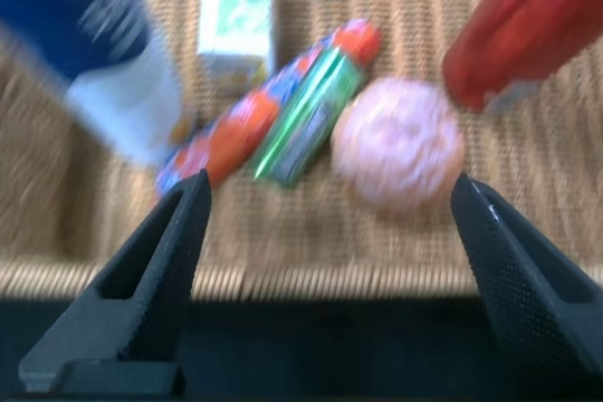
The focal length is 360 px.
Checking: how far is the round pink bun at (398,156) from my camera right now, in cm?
17.9 cm
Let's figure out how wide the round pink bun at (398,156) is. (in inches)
2.7 in
